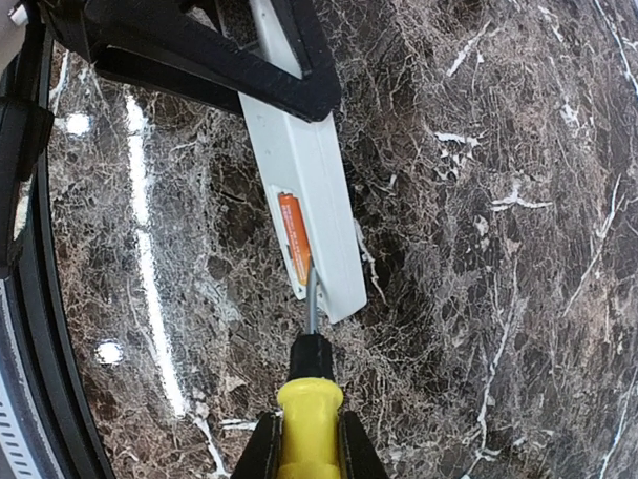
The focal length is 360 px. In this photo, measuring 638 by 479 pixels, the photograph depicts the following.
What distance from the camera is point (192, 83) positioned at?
12.6cm

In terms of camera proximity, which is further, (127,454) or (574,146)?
(574,146)

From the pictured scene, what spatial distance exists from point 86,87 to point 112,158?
0.214 feet

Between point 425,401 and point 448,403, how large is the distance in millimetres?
23

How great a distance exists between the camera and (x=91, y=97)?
22.0cm

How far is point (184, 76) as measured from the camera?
4.88 inches

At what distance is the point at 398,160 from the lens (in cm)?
25.4

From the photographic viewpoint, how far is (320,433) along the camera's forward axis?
8.1cm

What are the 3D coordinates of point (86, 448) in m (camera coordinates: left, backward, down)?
(0.198, -0.227, 0.178)

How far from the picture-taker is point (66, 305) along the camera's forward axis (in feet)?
0.730

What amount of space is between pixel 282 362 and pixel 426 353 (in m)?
0.111

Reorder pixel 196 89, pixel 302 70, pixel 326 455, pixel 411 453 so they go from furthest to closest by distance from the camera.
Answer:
1. pixel 411 453
2. pixel 196 89
3. pixel 302 70
4. pixel 326 455

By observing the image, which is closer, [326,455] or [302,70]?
[326,455]

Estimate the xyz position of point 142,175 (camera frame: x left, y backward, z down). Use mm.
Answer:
(124, -229, -45)

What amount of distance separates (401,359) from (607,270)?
0.246 metres

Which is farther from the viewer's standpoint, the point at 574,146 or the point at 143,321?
the point at 574,146

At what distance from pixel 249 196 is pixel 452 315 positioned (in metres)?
0.177

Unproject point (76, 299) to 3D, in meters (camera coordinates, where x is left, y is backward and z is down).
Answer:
(0.181, -0.224, 0.045)

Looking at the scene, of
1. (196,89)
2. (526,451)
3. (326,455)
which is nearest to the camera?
(326,455)

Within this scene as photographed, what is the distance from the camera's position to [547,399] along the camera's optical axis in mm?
285

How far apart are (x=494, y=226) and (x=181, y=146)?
24.6 cm

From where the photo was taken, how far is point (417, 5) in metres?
0.253

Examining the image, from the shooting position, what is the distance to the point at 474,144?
26.2 centimetres
